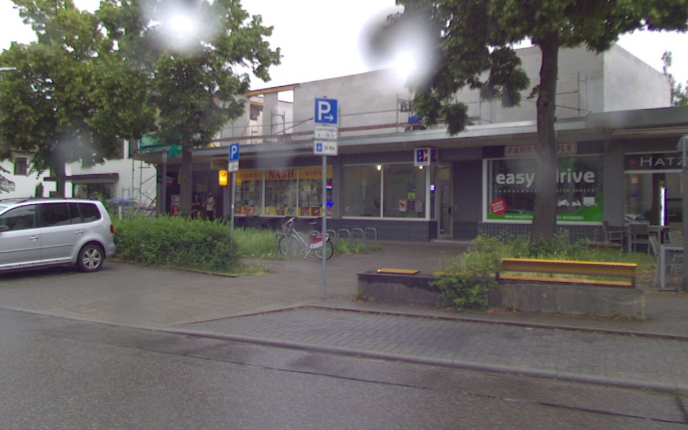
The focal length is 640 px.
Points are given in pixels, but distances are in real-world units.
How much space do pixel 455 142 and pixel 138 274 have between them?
463 inches

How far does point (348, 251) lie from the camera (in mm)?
18806

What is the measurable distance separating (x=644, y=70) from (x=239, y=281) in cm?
1716

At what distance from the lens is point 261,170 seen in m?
28.2

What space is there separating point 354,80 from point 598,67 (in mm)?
8940

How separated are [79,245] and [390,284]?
758 cm

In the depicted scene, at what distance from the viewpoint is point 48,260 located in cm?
1315

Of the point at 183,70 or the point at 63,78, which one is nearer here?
the point at 183,70

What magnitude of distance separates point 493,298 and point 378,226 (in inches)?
596

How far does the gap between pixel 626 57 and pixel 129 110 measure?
52.5ft

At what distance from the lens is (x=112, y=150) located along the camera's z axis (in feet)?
94.0

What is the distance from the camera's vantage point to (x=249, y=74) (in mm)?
22525

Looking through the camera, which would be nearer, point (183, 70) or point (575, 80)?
point (575, 80)

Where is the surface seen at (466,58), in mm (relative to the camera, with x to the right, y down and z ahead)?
(2529, -3157, 13275)

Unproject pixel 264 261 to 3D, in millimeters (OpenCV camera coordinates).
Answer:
(-2099, 1174, 16699)

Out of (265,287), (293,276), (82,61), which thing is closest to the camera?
(265,287)

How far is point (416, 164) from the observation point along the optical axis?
22.3 m

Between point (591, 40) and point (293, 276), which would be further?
point (591, 40)

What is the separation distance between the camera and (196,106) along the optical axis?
19.5 meters

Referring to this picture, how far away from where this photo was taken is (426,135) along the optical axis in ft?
70.1

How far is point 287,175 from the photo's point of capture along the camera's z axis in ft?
89.5

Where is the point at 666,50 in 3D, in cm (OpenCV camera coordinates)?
(1755, -873, 3574)

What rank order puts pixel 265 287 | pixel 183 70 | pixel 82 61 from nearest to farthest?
pixel 265 287
pixel 183 70
pixel 82 61
